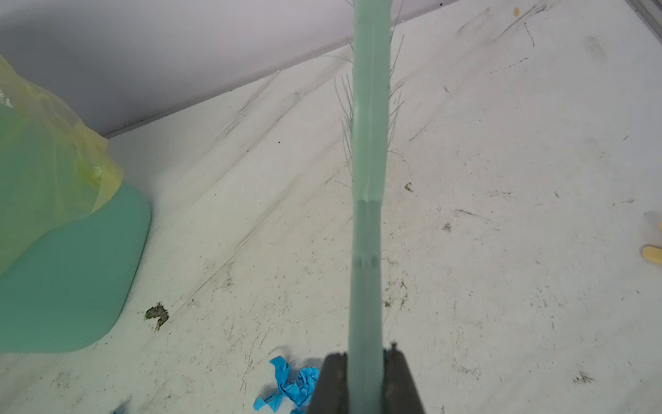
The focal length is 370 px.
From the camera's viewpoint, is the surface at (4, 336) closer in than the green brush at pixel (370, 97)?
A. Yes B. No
B
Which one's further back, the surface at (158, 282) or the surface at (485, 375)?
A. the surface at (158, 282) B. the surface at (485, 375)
A
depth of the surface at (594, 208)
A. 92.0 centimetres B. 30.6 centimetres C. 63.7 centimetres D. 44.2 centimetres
B
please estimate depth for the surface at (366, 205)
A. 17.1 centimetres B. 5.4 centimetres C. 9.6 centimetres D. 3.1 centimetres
C
